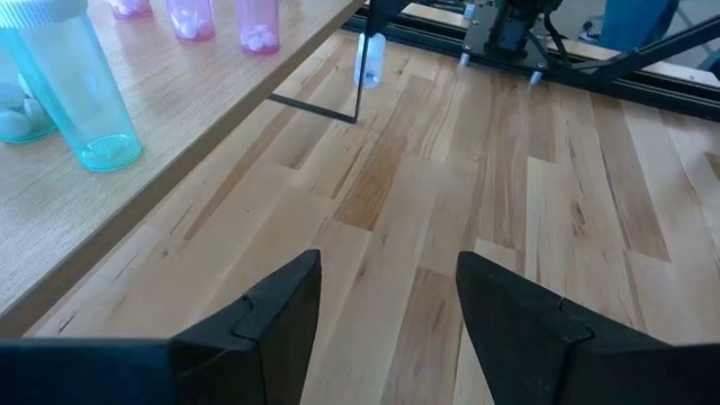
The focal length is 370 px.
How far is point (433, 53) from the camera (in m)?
0.55
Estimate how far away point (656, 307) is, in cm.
29.4
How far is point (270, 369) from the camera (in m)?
0.06
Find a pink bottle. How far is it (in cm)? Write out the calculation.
Pixel: (253, 20)
Edges: (238, 28), (278, 26)
Size in the image = sqrt((278 - 238)^2 + (28 - 26)^2) = 40 px
Real size ≈ 2.2 cm
Depth = focal length * real size / size in the image = 370 * 2.2 / 40 = 20.4 cm
